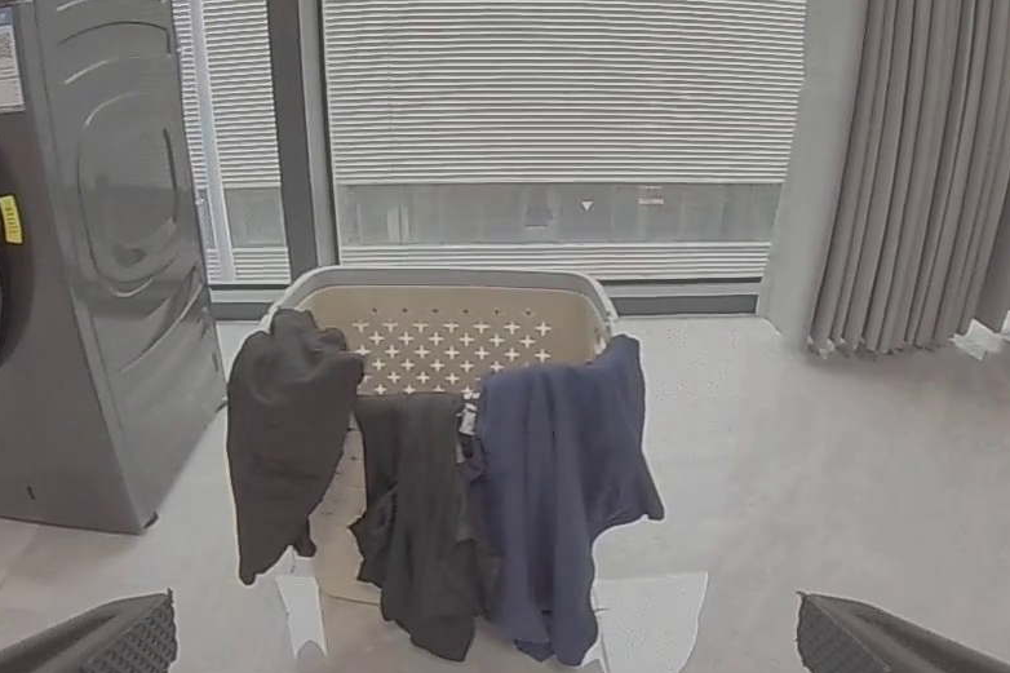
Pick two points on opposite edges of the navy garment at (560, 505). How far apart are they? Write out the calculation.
Actual size: about 18.6 cm
Edge pixels: (475, 519), (657, 491)
Size in pixels = sqrt((657 - 475)^2 + (519 - 491)^2) = 184 px
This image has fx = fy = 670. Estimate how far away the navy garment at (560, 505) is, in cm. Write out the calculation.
Distance = focal length * actual size / size in pixels = 670 * 18.6 / 184 = 67.7 cm
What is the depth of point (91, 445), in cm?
78.1
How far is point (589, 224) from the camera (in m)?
1.51
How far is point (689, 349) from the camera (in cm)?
135.0
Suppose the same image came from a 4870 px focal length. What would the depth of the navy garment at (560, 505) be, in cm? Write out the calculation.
Distance = focal length * actual size / size in pixels = 4870 * 18.6 / 184 = 492.3 cm
